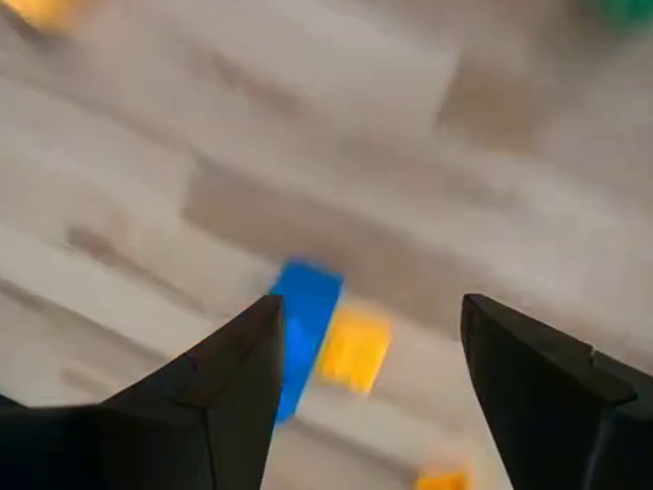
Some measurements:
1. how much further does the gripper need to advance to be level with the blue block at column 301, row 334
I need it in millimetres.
That'd be 80 millimetres.
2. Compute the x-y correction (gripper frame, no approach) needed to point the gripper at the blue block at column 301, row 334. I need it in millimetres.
It's 26 millimetres left and 58 millimetres down in the gripper's frame.
